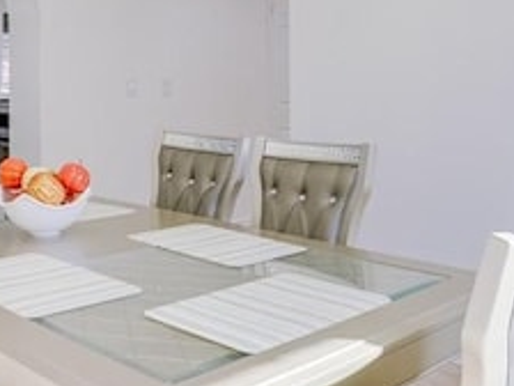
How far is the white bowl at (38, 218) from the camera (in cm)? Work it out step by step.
Opposite edges: (0, 202), (88, 203)
Real span ≈ 24.3 cm
Span in the image = √((88 − 0)² + (203 − 202)²) = 88 px
Focal length ≈ 720 px
Distance from the camera = focal length × real span ÷ span in the image = 720 × 24.3 ÷ 88 = 198.8 cm
